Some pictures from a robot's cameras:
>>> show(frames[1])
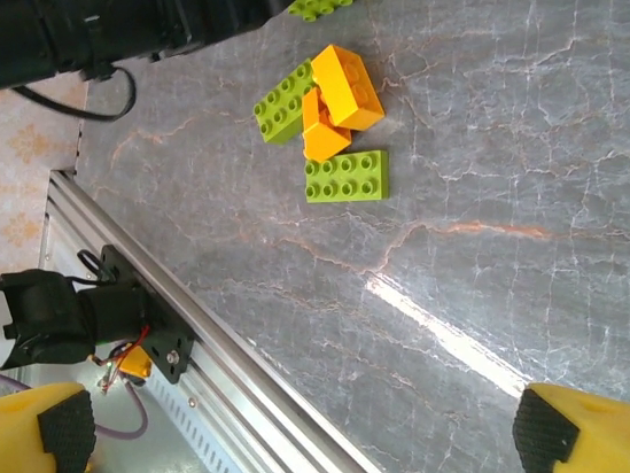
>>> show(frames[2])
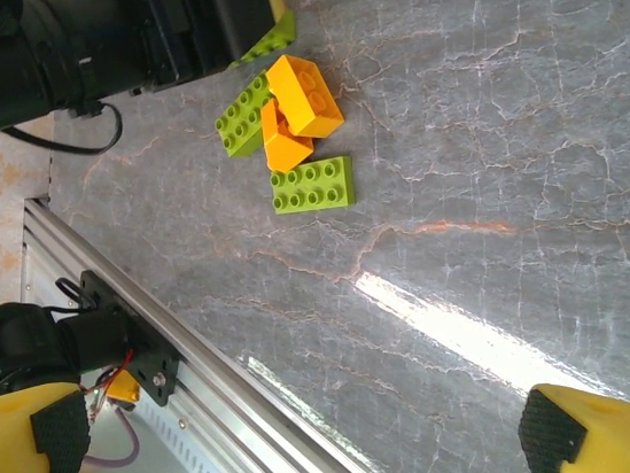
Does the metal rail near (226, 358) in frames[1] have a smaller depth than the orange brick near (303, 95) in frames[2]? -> no
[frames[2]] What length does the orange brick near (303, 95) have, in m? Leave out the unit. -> 0.056
